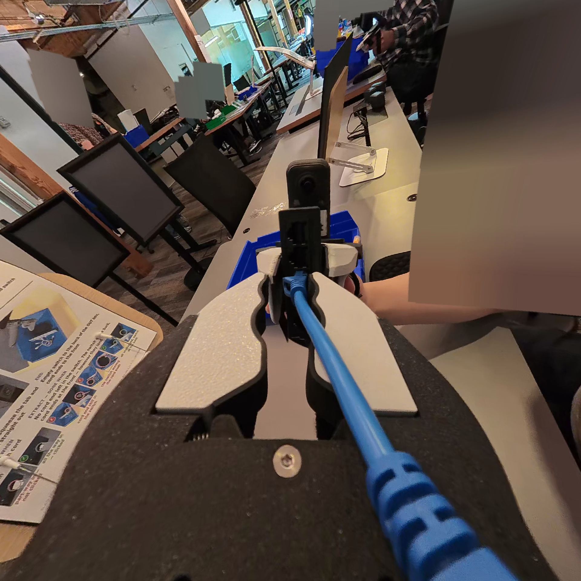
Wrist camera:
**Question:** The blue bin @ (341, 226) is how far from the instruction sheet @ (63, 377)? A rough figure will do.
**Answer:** 59 cm

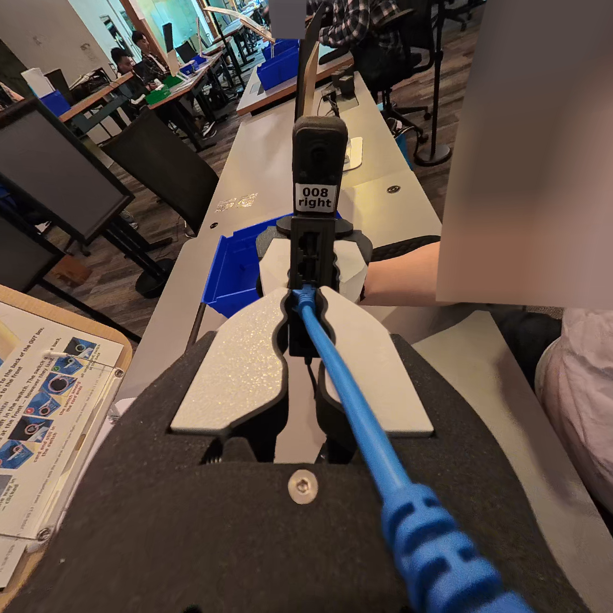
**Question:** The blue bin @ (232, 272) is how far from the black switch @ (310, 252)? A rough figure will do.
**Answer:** 53 cm

